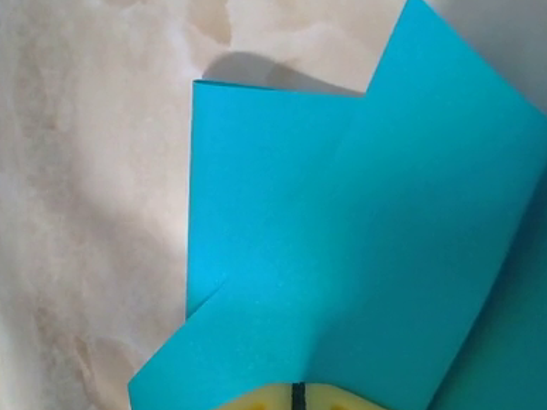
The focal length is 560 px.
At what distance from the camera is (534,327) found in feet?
0.218

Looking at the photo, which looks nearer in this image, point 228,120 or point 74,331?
point 228,120

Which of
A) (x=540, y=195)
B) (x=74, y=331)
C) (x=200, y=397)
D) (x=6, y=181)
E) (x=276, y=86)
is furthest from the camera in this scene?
(x=6, y=181)

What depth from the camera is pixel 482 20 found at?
0.211 feet

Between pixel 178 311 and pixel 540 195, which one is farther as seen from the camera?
pixel 178 311

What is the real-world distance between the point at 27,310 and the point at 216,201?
0.140 metres

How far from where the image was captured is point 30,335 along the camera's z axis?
0.213 metres

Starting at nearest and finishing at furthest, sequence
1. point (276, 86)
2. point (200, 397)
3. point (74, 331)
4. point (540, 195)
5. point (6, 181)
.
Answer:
point (540, 195), point (276, 86), point (200, 397), point (74, 331), point (6, 181)

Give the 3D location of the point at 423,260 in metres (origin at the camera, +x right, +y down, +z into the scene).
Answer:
(0.020, 0.008, 0.074)

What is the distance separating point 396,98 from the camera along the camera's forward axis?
0.073m

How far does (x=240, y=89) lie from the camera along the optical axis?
0.314 ft

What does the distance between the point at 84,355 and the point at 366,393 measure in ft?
0.379

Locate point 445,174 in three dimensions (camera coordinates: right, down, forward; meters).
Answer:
(0.022, -0.004, 0.070)

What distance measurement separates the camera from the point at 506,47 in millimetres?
63

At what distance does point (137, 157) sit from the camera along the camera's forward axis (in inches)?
5.17

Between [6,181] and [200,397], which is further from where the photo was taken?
[6,181]

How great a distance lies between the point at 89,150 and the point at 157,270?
0.042 metres

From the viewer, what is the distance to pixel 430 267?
0.074 meters

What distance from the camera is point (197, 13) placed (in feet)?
0.349

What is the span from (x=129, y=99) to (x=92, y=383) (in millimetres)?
92

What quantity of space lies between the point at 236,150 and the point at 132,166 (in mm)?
44

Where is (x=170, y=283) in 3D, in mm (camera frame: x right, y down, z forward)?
(-23, 18, 128)

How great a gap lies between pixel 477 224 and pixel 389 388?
0.098 feet
